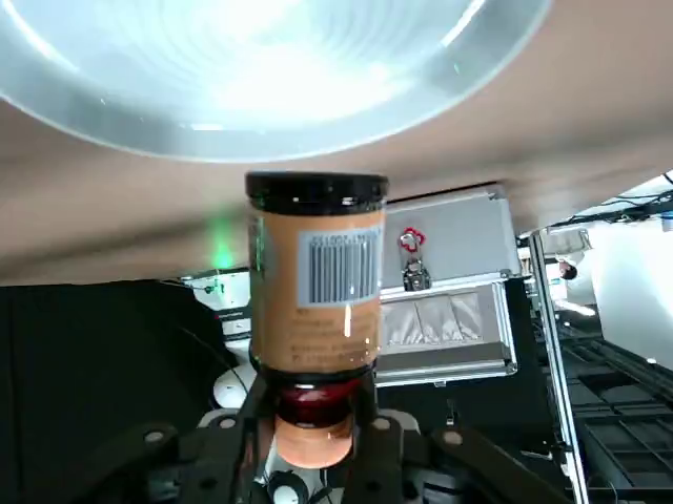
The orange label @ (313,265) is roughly 0.037 m across.
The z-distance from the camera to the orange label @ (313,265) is 0.109 m.
